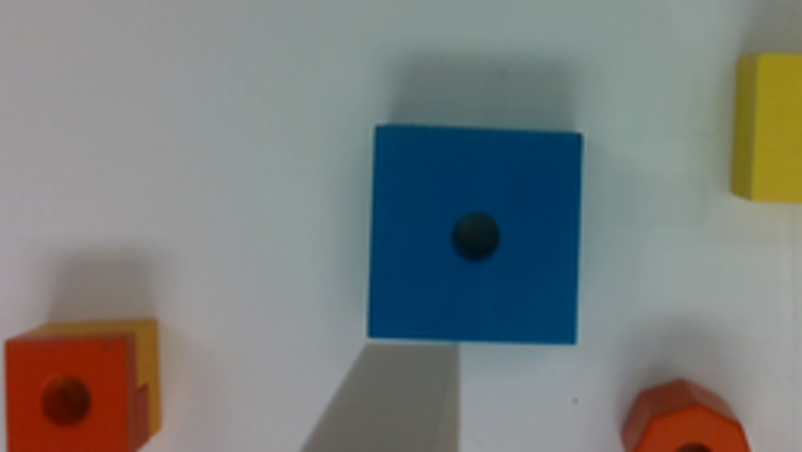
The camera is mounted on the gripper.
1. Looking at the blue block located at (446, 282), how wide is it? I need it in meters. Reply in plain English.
The span of the blue block located at (446, 282) from edge to edge is 0.068 meters.
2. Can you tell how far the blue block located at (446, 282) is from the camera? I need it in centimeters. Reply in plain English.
Seen from the camera, the blue block located at (446, 282) lies at a depth of 31.9 centimeters.
